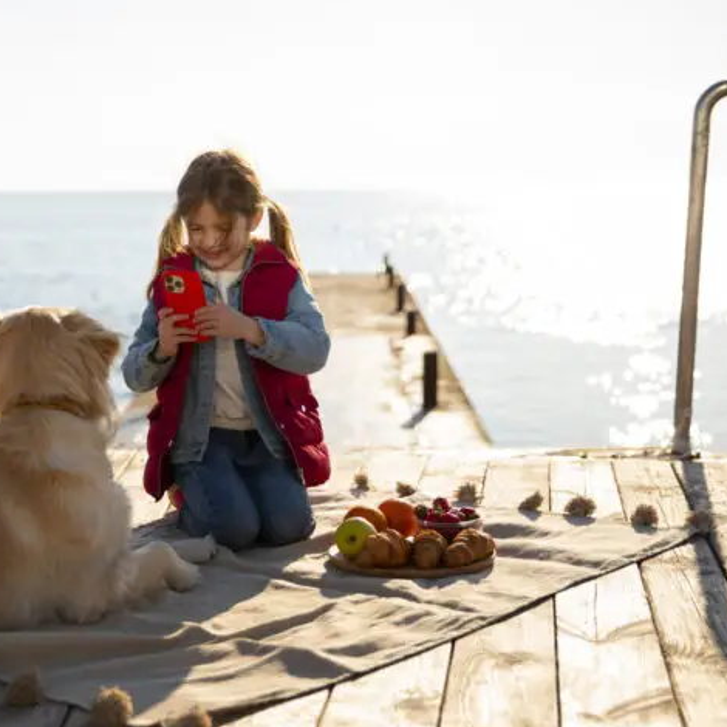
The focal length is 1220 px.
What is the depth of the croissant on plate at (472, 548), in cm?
477.0
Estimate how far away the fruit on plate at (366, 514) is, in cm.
499.6
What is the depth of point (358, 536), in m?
4.824
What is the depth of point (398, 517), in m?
5.113
